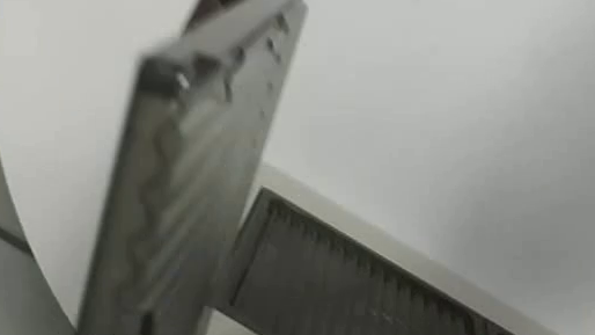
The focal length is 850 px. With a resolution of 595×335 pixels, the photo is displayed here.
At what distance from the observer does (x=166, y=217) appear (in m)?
0.164

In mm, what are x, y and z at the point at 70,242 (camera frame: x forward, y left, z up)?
(774, 212, -70)

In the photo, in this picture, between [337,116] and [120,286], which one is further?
[337,116]

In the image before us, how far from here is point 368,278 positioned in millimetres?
644

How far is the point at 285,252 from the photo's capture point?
603 millimetres

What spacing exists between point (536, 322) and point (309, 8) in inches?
12.51

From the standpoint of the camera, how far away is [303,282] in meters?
0.574

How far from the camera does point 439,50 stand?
2.202ft

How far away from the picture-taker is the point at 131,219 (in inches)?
6.07

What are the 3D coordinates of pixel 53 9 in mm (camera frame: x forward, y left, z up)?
(712, 204, 131)

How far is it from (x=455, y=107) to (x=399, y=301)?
16.0 cm

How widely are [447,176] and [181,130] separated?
1.859 feet

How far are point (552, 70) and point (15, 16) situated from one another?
43.5 centimetres

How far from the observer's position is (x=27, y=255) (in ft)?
3.361

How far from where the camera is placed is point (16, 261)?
3.275 feet

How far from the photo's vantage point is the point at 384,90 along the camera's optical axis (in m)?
0.687

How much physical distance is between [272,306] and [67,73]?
1.052 feet

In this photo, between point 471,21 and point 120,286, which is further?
point 471,21

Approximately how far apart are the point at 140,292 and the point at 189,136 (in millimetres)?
33

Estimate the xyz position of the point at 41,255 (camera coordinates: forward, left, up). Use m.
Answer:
(0.782, 0.243, -0.083)

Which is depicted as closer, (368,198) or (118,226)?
(118,226)
